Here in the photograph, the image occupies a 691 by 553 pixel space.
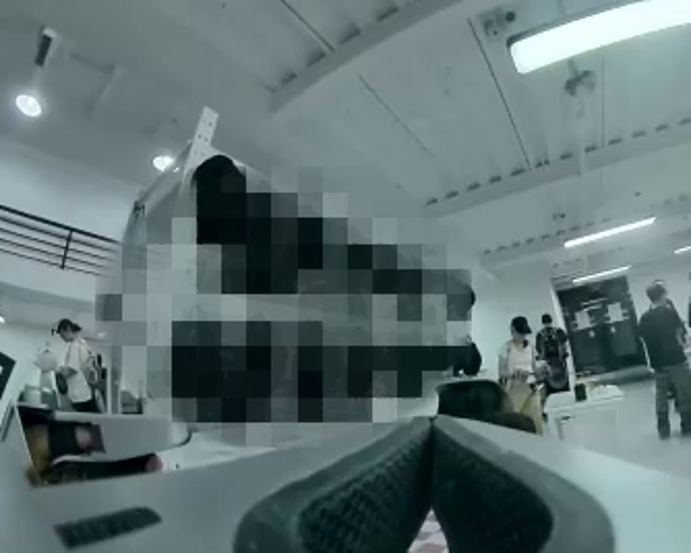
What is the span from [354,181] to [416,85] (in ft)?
3.733

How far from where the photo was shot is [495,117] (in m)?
1.929

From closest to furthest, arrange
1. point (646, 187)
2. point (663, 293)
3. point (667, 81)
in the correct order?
point (667, 81) → point (663, 293) → point (646, 187)

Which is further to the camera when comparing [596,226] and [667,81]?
[596,226]

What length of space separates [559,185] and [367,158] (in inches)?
80.57

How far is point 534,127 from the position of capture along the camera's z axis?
196.1cm

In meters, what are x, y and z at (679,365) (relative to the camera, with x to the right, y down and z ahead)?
(3.032, 0.904, 1.783)

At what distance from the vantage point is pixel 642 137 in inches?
69.16

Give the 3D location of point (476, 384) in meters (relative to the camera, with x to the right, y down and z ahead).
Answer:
(0.493, 0.428, 1.099)

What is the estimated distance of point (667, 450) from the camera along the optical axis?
1.615 m

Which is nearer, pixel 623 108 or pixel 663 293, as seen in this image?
pixel 623 108

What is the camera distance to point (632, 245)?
335.4 cm

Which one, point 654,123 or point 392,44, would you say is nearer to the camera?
point 392,44

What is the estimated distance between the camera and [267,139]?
2255mm

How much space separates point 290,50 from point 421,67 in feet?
2.499

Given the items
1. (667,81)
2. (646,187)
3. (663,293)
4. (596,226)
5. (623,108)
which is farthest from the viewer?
(596,226)

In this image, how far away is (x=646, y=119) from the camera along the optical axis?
1.599 m

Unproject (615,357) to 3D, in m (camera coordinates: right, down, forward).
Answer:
(4.007, 1.311, 3.500)

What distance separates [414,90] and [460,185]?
1295 millimetres

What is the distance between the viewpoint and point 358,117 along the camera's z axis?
6.714 feet

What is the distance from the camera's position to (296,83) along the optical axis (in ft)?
5.536

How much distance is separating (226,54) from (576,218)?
4173 millimetres

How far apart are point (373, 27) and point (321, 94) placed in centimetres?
45.0
